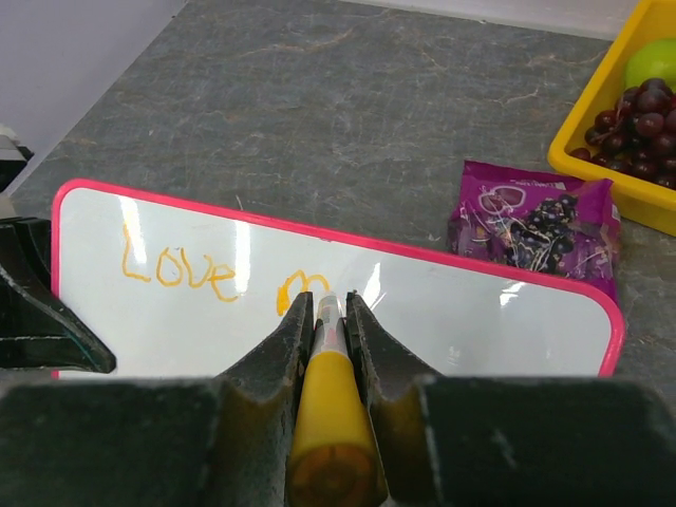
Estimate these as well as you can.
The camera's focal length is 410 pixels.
Operator: depth from camera for the point at column 175, row 337
Robot: 27.3 cm
Operator: For my depth test, please say which of the point at column 335, row 190 and the marker located at column 329, row 394 is the farther object.
Robot: the point at column 335, row 190
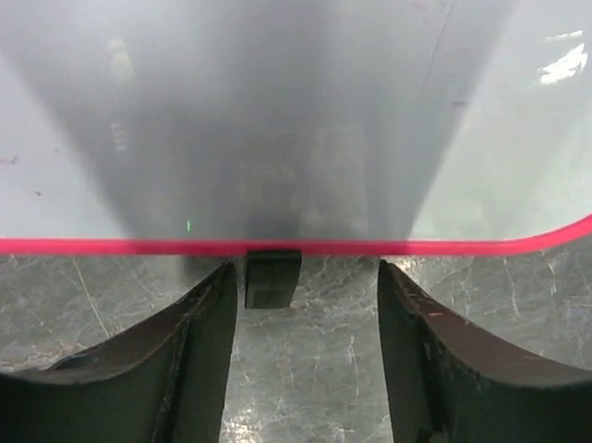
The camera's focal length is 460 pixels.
Operator: depth from camera for the point at column 482, row 105
Robot: 8.1 cm
Operator: For my depth test, please say which of the point at column 20, row 222 and the whiteboard located at column 282, row 87 is the farther object.
Robot: the point at column 20, row 222
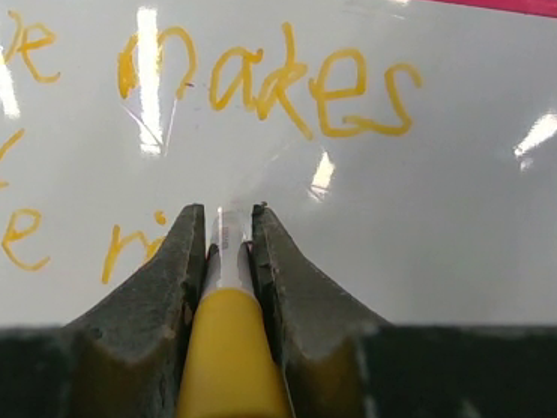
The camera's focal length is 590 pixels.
Operator: depth from camera for the point at column 413, row 102
Robot: 19.7 cm
Operator: For my depth test, please say which of the marker located at column 228, row 375 and the board located at column 481, row 224 is the farther object.
Robot: the board
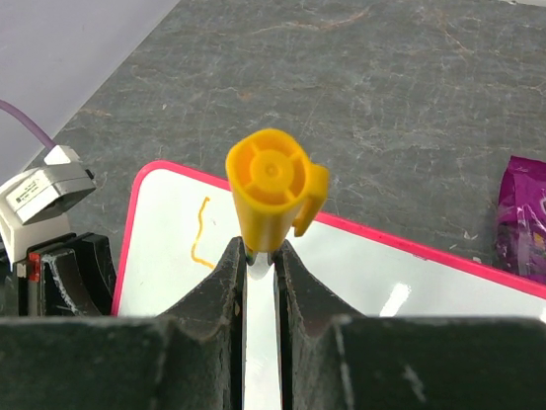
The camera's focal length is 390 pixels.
Operator: depth from camera for the chunky yellow-orange plastic marker located at column 269, row 190
Robot: 6.4 cm
Operator: For my depth test, please say which of the point at column 289, row 44 and the purple plastic packet located at column 543, row 223 is the farther object.
Robot: the point at column 289, row 44
